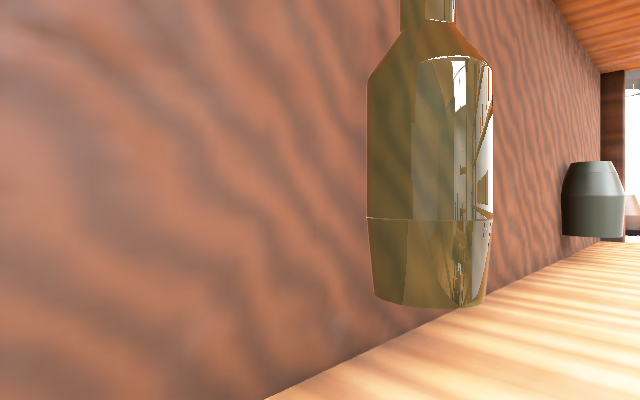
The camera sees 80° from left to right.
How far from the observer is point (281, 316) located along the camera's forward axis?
21.2cm

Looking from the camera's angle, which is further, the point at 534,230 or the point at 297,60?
the point at 534,230

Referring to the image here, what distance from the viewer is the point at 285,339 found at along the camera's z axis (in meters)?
0.214

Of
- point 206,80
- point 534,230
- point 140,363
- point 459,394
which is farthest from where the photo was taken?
point 534,230

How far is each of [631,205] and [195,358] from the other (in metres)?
1.360

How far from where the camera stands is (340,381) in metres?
0.224

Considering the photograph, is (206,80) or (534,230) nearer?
(206,80)

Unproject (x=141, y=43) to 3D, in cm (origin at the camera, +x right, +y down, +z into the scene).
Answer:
(-7.3, -6.4, 15.7)

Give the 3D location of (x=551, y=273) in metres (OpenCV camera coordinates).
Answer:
(0.339, 0.108, 0.560)

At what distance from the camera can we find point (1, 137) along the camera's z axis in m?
0.125

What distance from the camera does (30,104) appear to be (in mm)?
130

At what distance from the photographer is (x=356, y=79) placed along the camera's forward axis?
0.260 m

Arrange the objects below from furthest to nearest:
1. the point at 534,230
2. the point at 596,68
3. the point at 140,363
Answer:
the point at 596,68, the point at 534,230, the point at 140,363

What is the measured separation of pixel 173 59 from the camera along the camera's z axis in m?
0.167

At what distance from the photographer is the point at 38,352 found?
13.2 cm

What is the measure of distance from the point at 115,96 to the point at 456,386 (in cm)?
22.6

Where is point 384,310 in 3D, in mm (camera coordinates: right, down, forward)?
(48, 82, 284)

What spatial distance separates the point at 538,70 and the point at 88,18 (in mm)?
624

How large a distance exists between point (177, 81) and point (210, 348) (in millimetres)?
123

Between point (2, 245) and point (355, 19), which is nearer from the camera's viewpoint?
point (2, 245)

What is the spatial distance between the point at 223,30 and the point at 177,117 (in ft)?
0.168

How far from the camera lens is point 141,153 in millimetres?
157

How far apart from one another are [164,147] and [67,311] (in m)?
0.072
